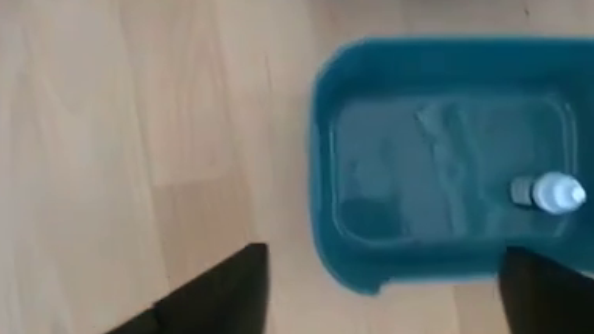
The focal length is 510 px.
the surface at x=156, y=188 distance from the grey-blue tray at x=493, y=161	6.8 in
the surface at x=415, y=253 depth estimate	9.9 in
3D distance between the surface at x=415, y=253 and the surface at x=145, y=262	5.3 in
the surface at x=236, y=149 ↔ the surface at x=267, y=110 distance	1.0 in
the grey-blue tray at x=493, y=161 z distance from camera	10.1 in
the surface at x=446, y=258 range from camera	9.7 in
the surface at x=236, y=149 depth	10.2 in
